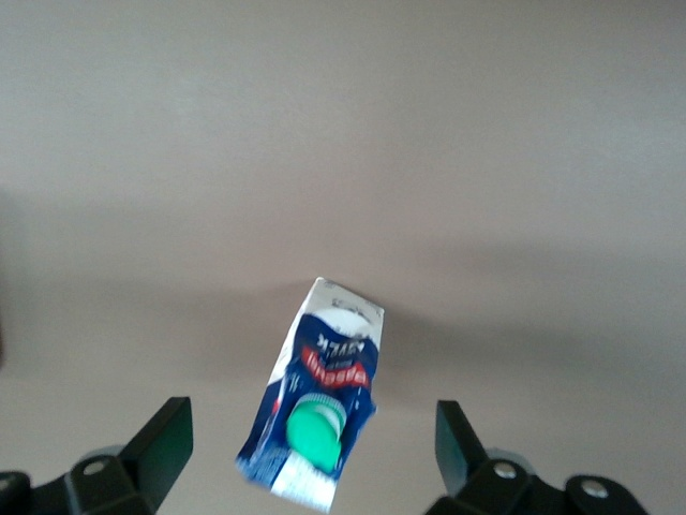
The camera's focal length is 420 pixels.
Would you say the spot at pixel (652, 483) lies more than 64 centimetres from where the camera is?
no
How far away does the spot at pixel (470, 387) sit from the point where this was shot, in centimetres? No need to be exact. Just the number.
42
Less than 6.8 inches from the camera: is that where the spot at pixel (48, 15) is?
no
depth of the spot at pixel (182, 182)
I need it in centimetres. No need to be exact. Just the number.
40
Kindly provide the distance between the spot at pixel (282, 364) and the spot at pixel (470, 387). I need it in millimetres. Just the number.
240
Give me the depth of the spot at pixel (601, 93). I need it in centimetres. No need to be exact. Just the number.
35
